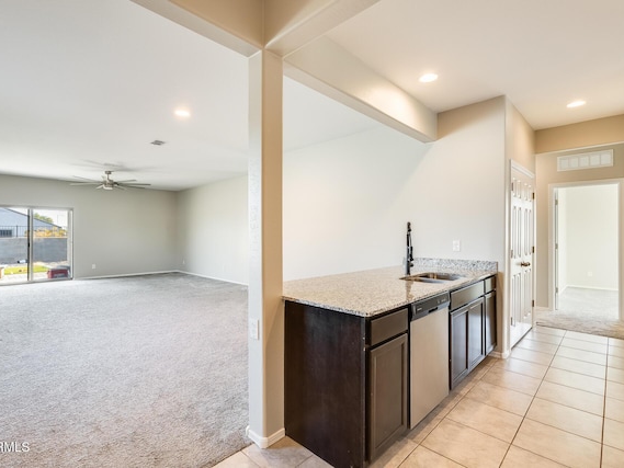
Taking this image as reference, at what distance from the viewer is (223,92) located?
323cm

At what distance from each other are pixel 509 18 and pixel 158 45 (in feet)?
8.12

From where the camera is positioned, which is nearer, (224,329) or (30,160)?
(224,329)

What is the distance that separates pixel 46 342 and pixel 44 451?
249 centimetres

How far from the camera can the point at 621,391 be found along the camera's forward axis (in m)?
2.68

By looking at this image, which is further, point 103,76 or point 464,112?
point 464,112

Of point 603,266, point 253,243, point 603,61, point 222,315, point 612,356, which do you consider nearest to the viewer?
point 253,243

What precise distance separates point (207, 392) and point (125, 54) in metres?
2.81

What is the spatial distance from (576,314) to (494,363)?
3.03 m

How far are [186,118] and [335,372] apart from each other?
3.49 metres

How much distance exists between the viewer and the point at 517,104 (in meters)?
3.62

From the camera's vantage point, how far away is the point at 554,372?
120 inches

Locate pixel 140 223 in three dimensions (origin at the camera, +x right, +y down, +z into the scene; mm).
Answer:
(-5309, -341, 9762)

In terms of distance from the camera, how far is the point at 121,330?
426cm

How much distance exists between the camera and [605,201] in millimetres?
7222

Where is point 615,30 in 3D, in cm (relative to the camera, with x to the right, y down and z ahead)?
(213, -143, 232)

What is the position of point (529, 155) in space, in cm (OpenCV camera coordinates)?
(286, -104, 432)

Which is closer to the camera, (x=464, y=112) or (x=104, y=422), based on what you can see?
(x=104, y=422)

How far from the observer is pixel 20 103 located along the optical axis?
3.36 metres

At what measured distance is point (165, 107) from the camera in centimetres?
357

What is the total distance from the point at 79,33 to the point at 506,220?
4001mm

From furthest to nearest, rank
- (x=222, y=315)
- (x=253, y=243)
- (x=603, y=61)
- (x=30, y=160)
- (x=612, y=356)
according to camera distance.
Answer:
(x=30, y=160) > (x=222, y=315) > (x=612, y=356) > (x=603, y=61) > (x=253, y=243)

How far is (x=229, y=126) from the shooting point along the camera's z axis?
425cm
